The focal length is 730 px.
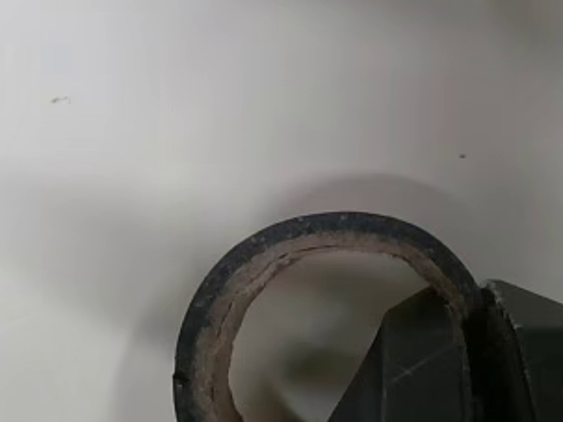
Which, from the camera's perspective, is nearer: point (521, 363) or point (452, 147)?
point (521, 363)

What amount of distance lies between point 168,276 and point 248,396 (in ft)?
0.067

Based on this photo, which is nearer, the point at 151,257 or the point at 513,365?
the point at 513,365

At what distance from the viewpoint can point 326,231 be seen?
0.317 feet

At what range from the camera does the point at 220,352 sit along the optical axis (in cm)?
9.8

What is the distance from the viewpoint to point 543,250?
3.72 inches

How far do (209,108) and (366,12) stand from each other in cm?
2.7

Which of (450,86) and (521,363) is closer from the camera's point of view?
(521,363)

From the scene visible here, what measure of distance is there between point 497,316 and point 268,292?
33mm

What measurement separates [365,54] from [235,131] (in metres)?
0.022

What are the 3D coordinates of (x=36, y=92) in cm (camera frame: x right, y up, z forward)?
(-3.6, 1.8, 11.7)

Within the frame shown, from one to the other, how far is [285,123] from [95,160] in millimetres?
29

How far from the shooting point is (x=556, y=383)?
6.6 cm

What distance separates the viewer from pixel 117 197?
0.110 m

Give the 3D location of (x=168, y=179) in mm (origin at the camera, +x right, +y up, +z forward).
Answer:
(-16, 5, 109)

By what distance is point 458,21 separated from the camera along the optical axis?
10.2cm

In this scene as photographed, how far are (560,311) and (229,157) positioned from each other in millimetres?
51

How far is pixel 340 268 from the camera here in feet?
0.337

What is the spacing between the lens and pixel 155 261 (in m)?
0.107

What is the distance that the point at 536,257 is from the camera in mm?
94

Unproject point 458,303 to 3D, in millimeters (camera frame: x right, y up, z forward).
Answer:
(23, -12, 92)
